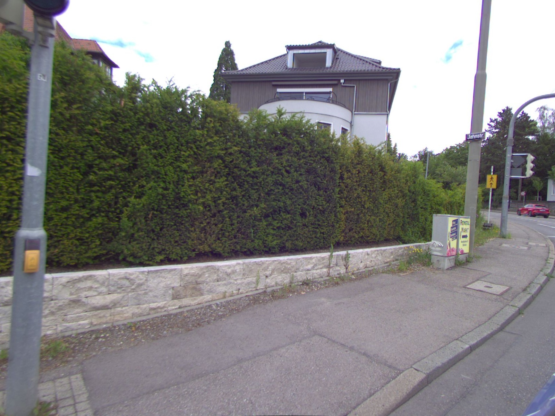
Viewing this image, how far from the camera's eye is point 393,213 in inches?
318

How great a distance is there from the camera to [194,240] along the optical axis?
4.66m

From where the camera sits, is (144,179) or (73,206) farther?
(144,179)

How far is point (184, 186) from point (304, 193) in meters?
2.26

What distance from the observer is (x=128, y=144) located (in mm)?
4193

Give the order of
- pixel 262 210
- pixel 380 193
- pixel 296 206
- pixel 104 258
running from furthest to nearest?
pixel 380 193, pixel 296 206, pixel 262 210, pixel 104 258

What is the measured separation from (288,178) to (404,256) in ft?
12.0

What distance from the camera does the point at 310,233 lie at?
6218 mm

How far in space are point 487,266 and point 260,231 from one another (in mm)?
5293

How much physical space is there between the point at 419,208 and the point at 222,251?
6208mm

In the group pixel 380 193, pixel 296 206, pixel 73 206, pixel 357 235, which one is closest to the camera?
pixel 73 206

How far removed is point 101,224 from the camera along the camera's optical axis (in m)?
3.98

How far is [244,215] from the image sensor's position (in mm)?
5256

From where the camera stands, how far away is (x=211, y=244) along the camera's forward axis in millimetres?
4847

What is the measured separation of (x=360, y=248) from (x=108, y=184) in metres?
4.68

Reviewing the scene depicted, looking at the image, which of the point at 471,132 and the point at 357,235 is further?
the point at 471,132

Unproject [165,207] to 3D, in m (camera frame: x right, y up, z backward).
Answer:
(-1.43, 0.01, -4.45)

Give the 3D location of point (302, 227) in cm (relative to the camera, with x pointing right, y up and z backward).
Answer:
(45, -32, -608)

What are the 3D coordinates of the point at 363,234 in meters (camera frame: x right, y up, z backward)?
(1.87, -0.56, -7.41)

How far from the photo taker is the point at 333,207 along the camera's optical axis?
662 cm

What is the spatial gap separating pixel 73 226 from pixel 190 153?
63.9 inches

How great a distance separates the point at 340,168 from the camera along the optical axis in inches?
264
